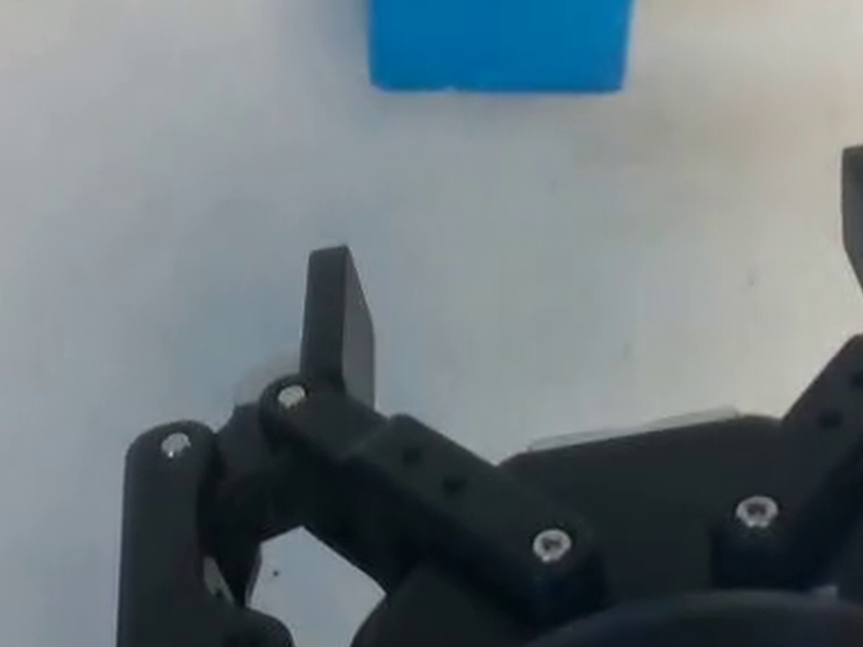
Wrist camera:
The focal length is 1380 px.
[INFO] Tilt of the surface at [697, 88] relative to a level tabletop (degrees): 0 degrees
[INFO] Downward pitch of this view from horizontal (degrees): 56 degrees
